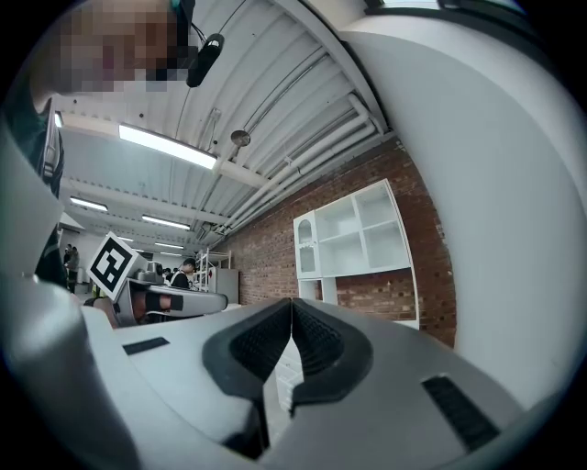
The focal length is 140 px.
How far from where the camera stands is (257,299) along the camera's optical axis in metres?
2.349

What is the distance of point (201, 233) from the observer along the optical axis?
3.911m

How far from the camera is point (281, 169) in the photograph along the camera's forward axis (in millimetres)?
2120

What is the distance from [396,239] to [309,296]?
97.6 cm

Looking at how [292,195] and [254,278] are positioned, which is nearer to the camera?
[292,195]

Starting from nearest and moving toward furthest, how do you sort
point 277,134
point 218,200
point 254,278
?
1. point 277,134
2. point 254,278
3. point 218,200

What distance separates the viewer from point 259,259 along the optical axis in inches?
99.30

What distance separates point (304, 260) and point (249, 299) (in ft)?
6.350

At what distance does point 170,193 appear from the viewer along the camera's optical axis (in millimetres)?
2299

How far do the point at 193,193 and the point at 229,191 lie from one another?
0.787 meters

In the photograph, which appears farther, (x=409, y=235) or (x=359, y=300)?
(x=359, y=300)

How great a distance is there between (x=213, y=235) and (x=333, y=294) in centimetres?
409.3

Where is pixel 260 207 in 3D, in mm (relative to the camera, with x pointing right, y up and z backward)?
(-608, 423, -2511)

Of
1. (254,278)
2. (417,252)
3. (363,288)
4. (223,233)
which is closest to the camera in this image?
(417,252)

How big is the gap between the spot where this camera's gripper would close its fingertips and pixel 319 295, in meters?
1.544

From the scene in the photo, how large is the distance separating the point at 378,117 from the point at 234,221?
10.503 feet

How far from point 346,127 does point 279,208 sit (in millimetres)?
1600

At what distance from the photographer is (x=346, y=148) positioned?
1339 millimetres

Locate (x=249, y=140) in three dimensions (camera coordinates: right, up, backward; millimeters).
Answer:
(-416, 853, -1150)

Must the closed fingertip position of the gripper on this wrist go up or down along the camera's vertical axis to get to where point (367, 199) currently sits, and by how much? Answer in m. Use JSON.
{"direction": "up", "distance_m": 0.327}

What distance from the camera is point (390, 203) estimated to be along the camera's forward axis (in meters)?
1.044

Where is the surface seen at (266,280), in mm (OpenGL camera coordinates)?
(-445, -839, -2240)

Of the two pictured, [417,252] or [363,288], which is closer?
[417,252]

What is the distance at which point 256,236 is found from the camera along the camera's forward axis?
2.768 meters

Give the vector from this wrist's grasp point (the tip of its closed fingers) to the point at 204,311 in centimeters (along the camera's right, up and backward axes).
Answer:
(-9.8, -4.3, -2.8)

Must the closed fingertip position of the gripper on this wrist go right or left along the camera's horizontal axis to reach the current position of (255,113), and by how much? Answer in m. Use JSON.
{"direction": "left", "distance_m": 0.405}

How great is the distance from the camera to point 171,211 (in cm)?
256.7
